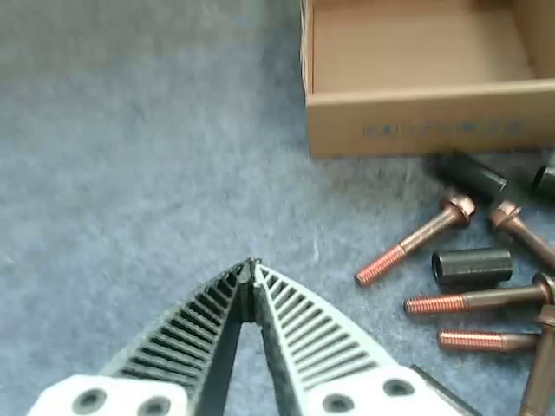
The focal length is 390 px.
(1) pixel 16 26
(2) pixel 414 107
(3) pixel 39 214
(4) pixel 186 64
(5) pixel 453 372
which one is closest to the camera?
(5) pixel 453 372

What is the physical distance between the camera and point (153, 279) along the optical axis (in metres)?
0.23

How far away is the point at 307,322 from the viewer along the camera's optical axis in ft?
0.32

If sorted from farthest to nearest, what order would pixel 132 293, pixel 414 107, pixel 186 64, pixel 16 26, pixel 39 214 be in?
pixel 16 26
pixel 186 64
pixel 39 214
pixel 132 293
pixel 414 107

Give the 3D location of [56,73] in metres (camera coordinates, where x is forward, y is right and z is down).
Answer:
(0.332, -0.186, -0.113)

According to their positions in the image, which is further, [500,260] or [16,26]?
[16,26]

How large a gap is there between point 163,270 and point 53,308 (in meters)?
0.07

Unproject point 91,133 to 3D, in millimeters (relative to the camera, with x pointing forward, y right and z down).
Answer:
(295, -139, -56)

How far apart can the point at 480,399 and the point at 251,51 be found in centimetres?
27.3

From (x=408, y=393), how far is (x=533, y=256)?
17.0 centimetres

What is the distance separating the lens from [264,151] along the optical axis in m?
0.26

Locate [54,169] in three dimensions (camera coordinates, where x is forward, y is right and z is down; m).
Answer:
(0.284, -0.161, -0.027)

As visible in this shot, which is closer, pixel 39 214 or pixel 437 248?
pixel 437 248

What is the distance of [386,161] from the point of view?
246 mm

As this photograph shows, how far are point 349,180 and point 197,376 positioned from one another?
0.18 meters

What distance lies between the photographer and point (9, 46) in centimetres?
35.9

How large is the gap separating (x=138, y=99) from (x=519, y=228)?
271mm

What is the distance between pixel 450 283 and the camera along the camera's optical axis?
0.653 ft

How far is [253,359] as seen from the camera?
0.20 m

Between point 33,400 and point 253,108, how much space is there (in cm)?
22.2

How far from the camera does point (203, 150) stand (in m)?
0.27

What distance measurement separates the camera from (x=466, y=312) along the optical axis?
0.653 ft
